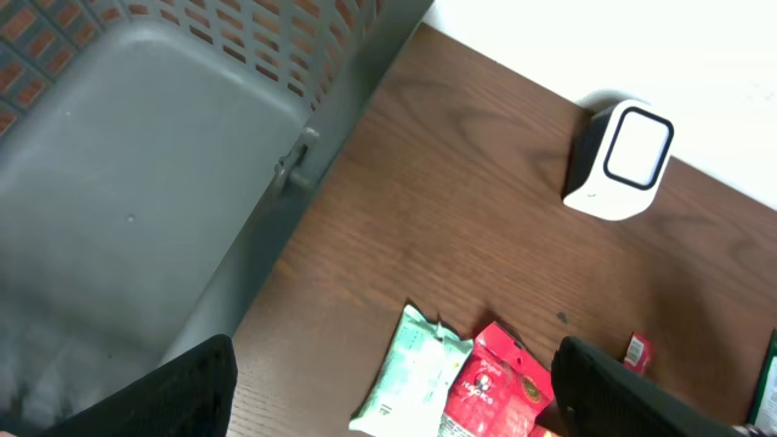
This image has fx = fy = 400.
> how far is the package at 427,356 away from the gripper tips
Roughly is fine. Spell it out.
thirty-two centimetres
